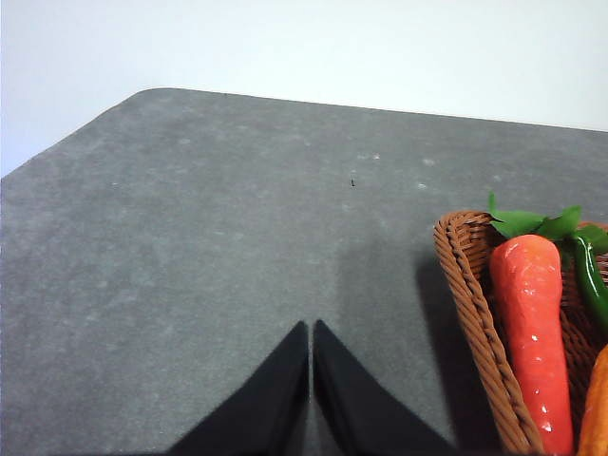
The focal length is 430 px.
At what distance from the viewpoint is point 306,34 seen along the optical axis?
0.67m

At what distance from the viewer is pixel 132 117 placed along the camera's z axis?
2.001 ft

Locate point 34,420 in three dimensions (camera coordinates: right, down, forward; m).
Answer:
(-0.143, 0.098, 0.220)

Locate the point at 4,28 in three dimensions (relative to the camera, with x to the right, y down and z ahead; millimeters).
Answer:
(-498, -318, 683)

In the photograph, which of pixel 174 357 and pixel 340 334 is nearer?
pixel 174 357

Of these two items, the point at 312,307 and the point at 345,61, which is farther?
the point at 345,61

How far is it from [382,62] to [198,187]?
0.40 m

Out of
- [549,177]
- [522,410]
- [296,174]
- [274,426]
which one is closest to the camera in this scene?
[274,426]

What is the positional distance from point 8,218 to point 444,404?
372mm

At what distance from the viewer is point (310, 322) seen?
0.29 metres

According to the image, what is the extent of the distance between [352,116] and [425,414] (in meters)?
0.54

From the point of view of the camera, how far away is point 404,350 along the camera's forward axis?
0.928 ft

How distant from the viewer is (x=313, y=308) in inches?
12.15

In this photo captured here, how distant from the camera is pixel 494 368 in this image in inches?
7.44

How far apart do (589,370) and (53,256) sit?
0.38m

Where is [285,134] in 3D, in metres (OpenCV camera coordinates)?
(-0.043, -0.130, 0.600)

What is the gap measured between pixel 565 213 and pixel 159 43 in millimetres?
638

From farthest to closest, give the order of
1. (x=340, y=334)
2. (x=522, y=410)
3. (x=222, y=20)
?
(x=222, y=20)
(x=340, y=334)
(x=522, y=410)

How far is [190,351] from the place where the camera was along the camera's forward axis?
0.27 metres

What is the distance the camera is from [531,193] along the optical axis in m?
0.50

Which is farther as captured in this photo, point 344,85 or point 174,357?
point 344,85

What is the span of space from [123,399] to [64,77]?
26.68 inches

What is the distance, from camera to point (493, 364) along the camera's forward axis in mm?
191
